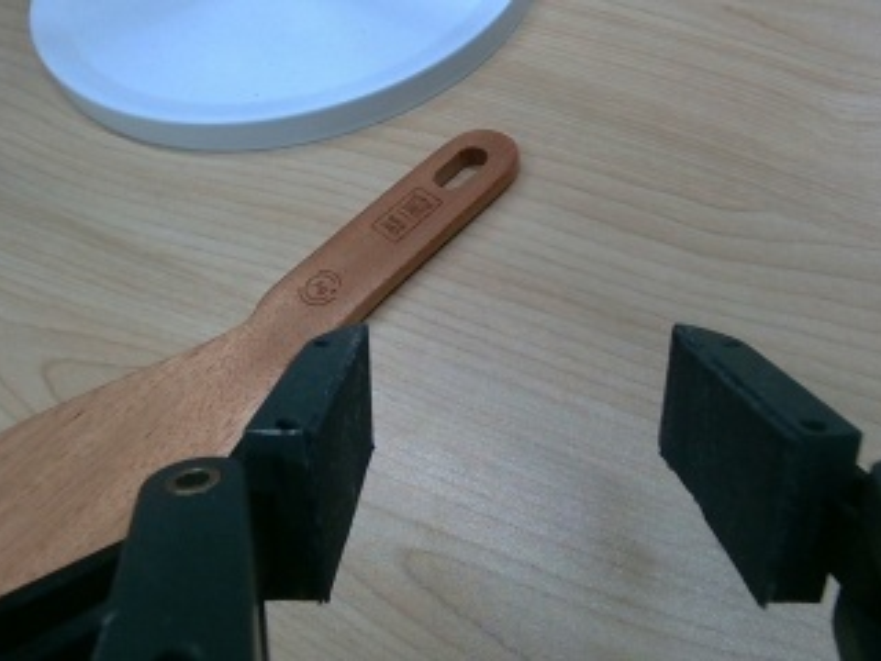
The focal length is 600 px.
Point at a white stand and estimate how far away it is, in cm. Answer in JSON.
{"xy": [202, 75], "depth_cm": 21.2}
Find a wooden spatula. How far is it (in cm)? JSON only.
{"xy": [12, 510], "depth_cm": 14.0}
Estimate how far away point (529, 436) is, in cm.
14.7
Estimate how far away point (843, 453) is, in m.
0.07
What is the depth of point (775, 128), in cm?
19.3
